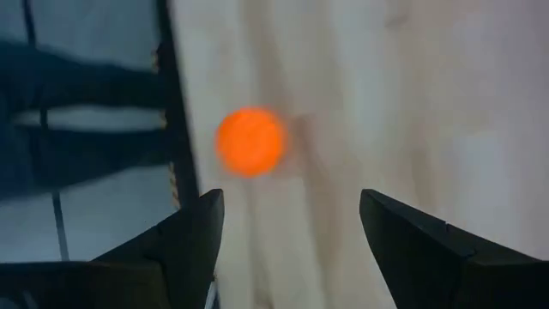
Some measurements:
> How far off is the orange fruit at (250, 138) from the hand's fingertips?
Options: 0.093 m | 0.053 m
0.093 m
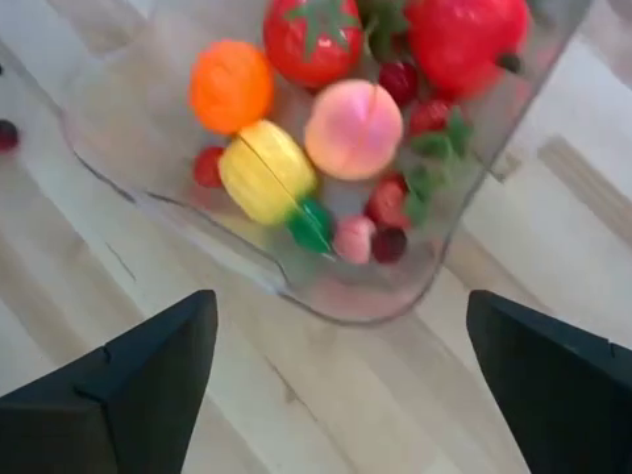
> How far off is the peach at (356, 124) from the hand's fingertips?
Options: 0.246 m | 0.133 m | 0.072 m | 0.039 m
0.133 m
